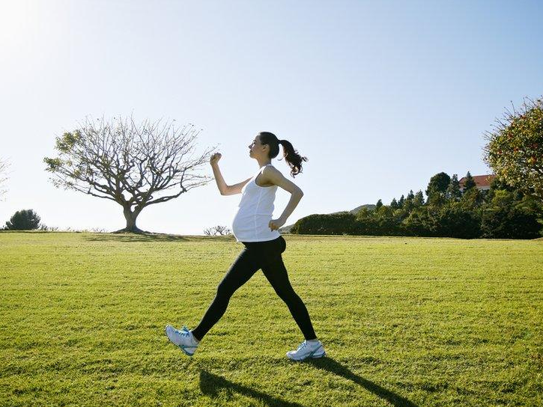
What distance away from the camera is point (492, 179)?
1228 inches

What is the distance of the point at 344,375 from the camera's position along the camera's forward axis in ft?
12.8

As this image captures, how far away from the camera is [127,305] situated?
6286 mm

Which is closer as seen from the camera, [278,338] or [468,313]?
[278,338]

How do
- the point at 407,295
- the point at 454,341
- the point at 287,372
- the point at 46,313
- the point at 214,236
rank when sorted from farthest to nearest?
the point at 214,236
the point at 407,295
the point at 46,313
the point at 454,341
the point at 287,372

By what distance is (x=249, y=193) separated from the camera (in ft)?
14.1

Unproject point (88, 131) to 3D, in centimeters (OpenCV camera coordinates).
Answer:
(-1790, -704, 3760)

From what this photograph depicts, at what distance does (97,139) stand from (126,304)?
35.2 metres

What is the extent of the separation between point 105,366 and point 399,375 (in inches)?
118

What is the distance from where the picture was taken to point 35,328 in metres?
5.09

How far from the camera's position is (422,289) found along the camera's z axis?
7.60 m

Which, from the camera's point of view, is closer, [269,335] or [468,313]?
[269,335]

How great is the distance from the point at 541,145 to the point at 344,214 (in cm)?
1689

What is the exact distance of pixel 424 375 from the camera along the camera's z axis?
390 centimetres

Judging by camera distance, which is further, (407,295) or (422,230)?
(422,230)

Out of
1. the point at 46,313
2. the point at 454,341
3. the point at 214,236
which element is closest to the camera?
the point at 454,341

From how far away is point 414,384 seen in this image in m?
3.72

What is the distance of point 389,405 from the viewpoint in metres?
3.35

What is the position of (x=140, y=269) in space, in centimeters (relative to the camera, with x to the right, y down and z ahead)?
(-332, 168, 977)

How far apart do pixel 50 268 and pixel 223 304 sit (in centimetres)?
762

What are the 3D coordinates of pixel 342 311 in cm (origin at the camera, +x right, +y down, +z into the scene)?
(111, 169, 604)

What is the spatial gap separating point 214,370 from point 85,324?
2381 mm

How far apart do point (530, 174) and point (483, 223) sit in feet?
47.9
